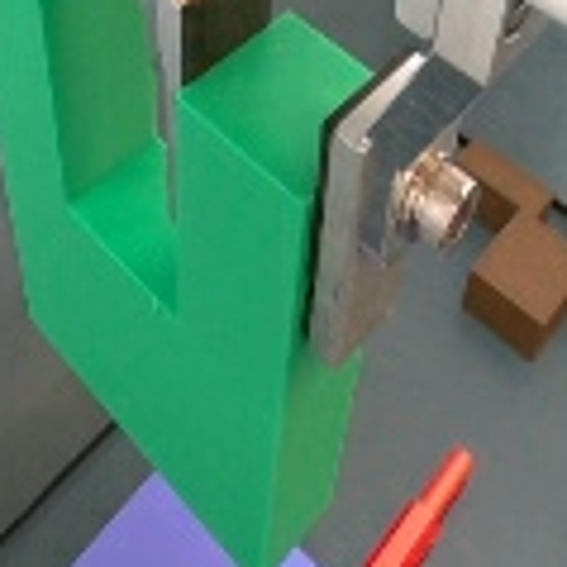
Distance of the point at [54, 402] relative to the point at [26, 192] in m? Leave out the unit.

0.28

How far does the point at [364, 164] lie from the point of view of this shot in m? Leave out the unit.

0.12

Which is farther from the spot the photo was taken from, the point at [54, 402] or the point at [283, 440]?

point at [54, 402]

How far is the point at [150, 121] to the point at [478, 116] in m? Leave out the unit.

0.51

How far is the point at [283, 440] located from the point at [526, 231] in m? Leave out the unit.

0.45

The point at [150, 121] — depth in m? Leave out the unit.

0.21

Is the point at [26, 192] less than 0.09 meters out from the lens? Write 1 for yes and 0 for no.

0

